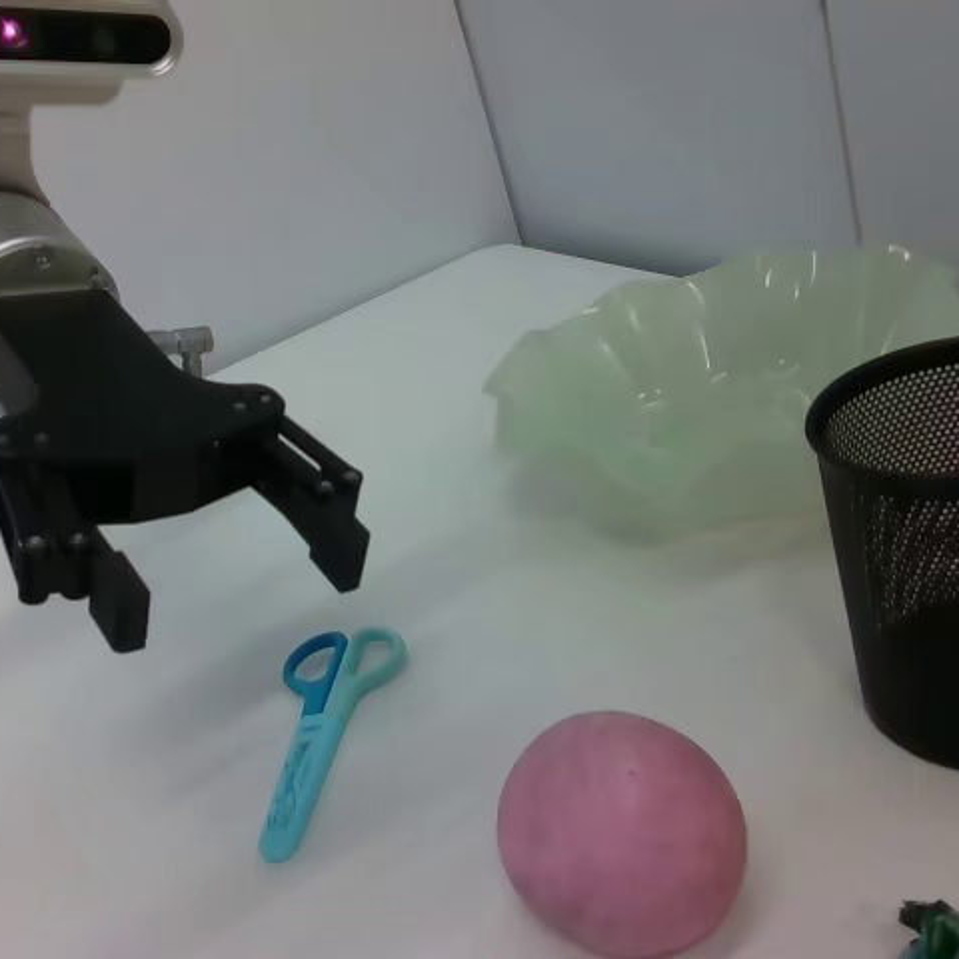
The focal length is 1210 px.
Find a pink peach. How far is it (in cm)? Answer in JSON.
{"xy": [622, 828], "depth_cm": 31.0}
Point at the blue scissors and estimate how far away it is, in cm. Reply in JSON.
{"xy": [320, 730], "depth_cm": 46.0}
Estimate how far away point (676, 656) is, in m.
0.445
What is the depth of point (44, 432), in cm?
35.0
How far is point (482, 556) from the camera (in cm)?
55.2
